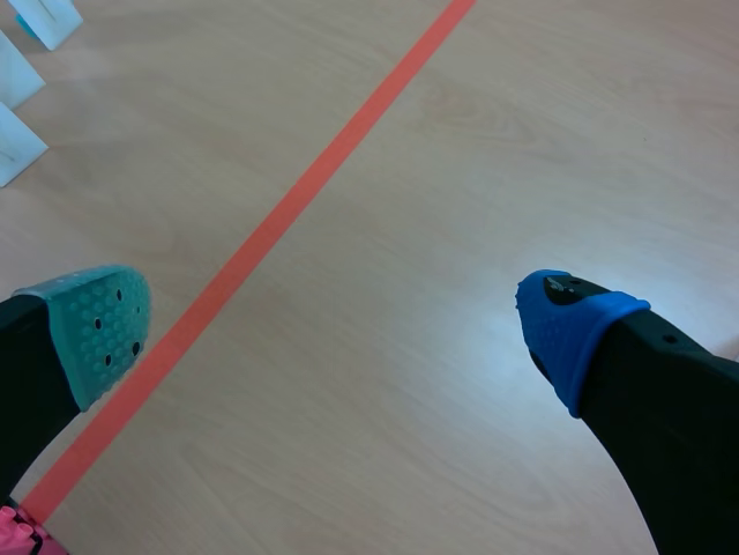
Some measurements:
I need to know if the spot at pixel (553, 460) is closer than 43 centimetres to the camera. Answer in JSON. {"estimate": true}
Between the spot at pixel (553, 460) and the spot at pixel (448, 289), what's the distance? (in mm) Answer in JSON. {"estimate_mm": 128}
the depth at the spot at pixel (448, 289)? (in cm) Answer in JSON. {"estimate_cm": 32.2}
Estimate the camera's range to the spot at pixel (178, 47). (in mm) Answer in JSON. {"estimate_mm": 424}
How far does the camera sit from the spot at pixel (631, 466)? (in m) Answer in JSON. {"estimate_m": 0.079}
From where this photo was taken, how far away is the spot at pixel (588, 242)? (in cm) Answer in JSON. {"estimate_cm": 33.4}
